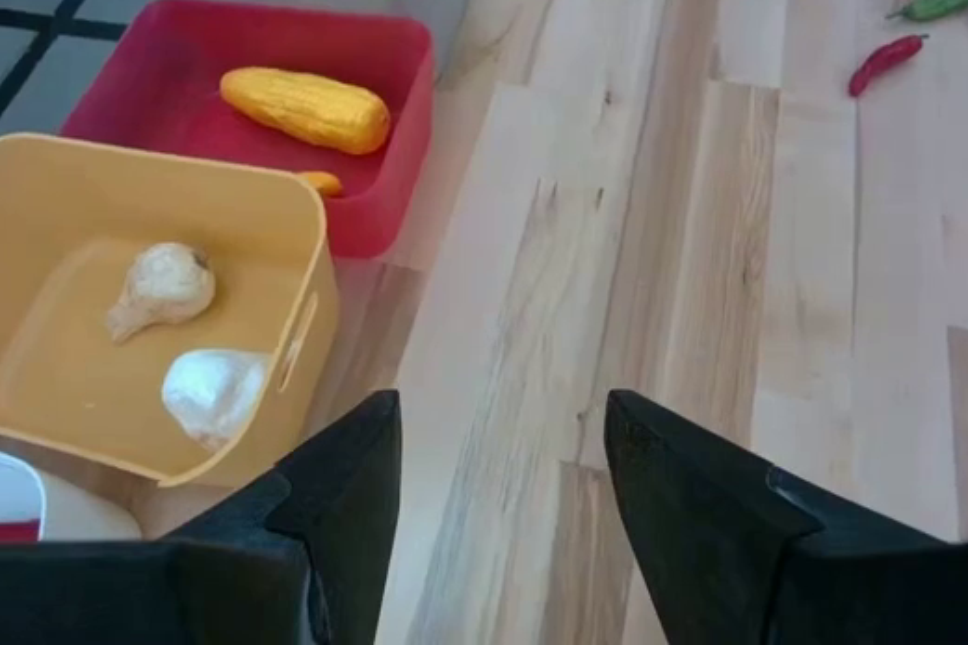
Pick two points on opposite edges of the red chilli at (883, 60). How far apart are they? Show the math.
Actual size ≈ 5.6 cm
Endpoints: (848, 87), (919, 34)
Size in the image = sqrt((919 - 848)^2 + (87 - 34)^2) = 89 px
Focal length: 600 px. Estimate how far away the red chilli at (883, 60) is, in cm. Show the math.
Distance = focal length * actual size / size in the image = 600 * 5.6 / 89 = 37.8 cm
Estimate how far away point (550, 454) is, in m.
0.290
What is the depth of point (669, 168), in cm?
35.5
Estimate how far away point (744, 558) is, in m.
0.064
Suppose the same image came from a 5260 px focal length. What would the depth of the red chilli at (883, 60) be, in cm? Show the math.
Distance = focal length * actual size / size in the image = 5260 * 5.6 / 89 = 331.0 cm
